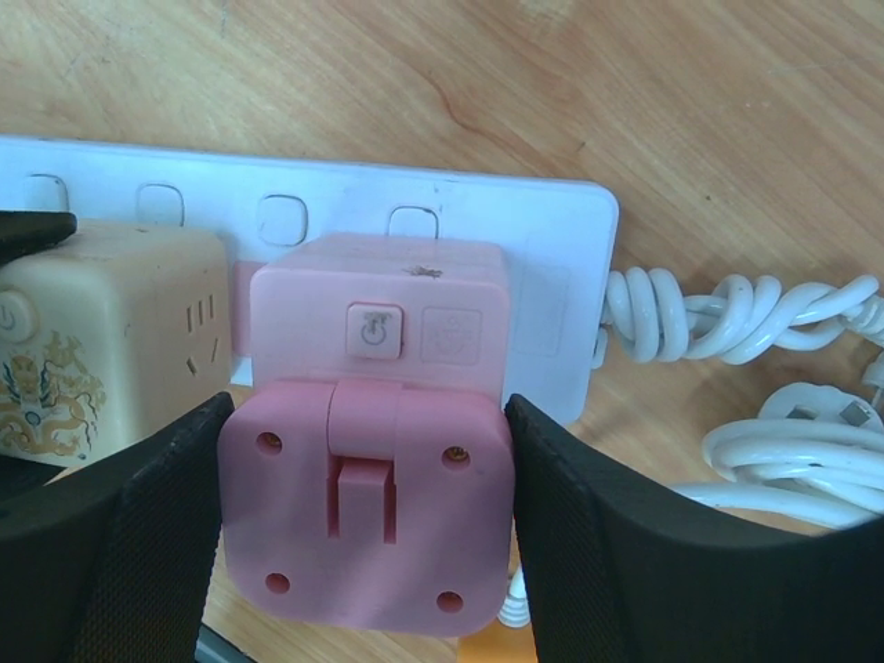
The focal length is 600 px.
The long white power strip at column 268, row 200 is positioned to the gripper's left.
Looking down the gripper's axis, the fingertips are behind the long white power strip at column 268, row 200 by 7.0 centimetres.
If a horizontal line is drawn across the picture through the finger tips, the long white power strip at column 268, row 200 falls above it.
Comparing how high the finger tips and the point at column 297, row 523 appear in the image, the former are higher.
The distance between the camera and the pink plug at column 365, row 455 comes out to 12.2 centimetres.
